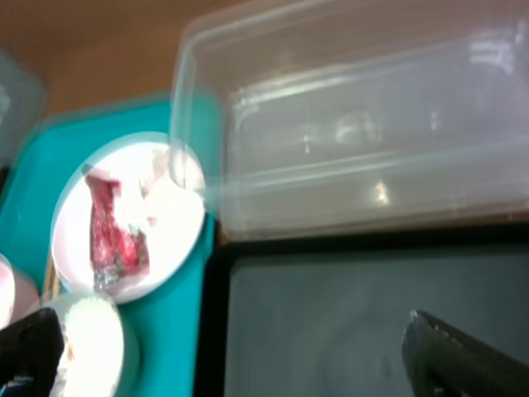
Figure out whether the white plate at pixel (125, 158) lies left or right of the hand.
Left
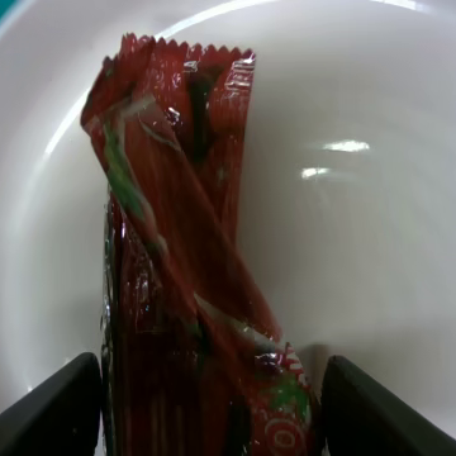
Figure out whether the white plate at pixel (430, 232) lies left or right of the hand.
Right
